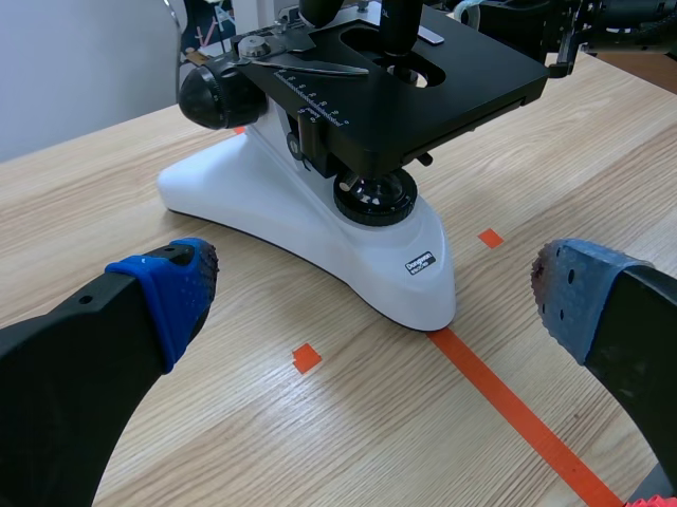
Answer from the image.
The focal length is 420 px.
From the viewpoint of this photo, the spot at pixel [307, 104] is 232 millimetres away.
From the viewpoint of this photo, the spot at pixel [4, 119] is 1078 millimetres away.
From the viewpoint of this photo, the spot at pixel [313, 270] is 376 millimetres away.
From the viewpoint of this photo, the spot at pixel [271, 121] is 332 millimetres away.
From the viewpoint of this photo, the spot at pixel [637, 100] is 574 millimetres away.
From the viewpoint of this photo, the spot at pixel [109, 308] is 78 millimetres away.
